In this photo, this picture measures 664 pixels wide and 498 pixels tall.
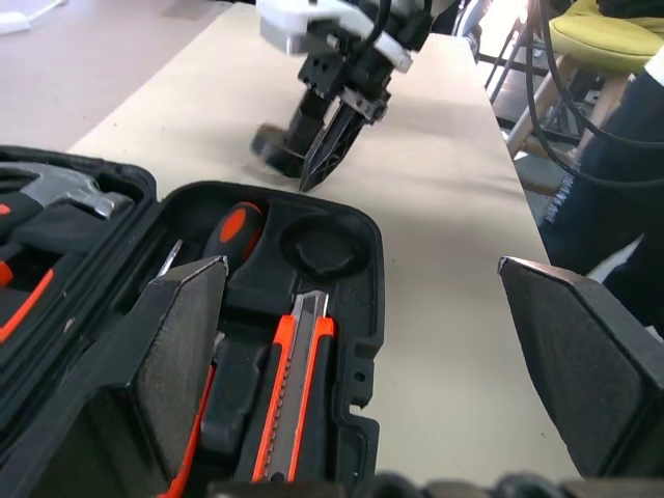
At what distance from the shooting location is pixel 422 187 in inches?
12.85

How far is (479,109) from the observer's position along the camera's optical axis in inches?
17.47

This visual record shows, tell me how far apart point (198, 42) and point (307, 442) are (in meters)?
0.461

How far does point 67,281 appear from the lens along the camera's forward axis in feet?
0.662

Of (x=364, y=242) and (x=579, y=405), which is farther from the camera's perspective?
(x=364, y=242)

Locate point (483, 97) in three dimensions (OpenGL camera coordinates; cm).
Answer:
(17.7, 17.8, -47.2)

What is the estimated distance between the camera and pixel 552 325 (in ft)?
0.263

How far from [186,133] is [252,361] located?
21.2 cm

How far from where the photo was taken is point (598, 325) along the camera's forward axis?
2.67 inches

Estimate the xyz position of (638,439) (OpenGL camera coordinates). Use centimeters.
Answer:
(4.6, -2.9, -6.1)

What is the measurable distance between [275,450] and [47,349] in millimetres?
110

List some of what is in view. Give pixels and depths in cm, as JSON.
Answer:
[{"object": "screwdriver", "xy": [231, 231], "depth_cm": 24.8}, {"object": "knife", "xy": [297, 390], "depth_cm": 18.2}]

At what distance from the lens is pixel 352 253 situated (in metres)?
0.257

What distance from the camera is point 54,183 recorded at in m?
0.264

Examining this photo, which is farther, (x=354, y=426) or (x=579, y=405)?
(x=354, y=426)

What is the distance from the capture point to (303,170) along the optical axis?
11.58 inches

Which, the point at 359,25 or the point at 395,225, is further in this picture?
the point at 395,225

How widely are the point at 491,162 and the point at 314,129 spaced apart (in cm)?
17.8
